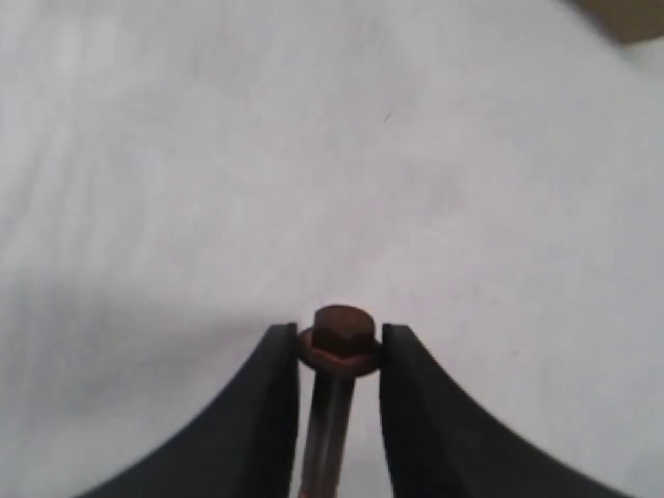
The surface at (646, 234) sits 32 cm from the camera.
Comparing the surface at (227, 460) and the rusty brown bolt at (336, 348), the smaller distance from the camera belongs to the surface at (227, 460).
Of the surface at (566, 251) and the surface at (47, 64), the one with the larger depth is the surface at (566, 251).
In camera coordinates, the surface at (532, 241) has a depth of 27 cm.
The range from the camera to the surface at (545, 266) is 27 cm.
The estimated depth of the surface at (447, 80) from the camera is 23 cm.
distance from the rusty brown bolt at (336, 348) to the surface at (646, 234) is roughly 28 cm
